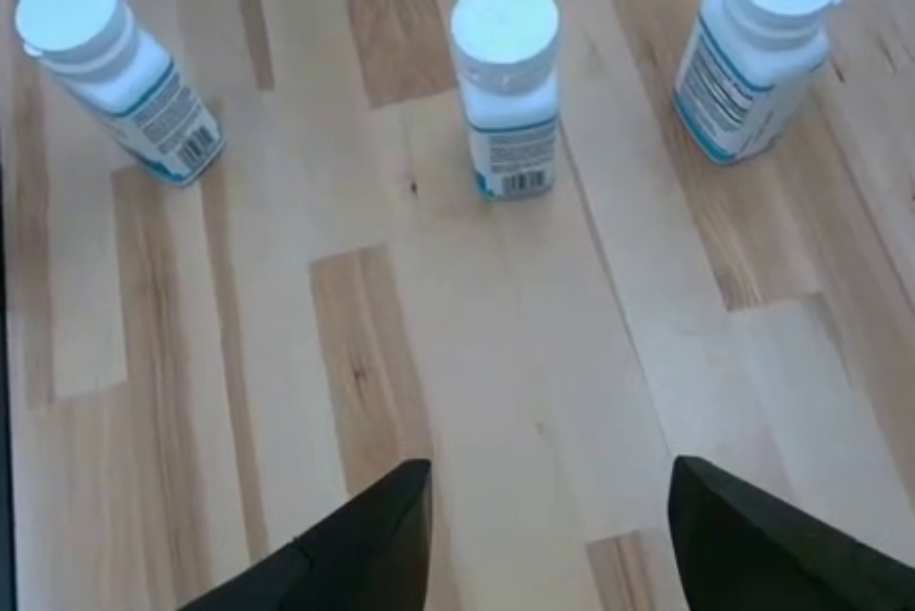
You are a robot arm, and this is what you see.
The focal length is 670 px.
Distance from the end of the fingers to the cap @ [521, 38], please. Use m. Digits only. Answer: 0.188
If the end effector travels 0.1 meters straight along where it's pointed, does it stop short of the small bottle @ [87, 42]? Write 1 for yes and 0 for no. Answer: 1
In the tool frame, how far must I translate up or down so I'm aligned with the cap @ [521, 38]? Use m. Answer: 0.085 up
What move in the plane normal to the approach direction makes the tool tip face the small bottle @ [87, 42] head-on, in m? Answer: 0.160 to the left, 0.085 up
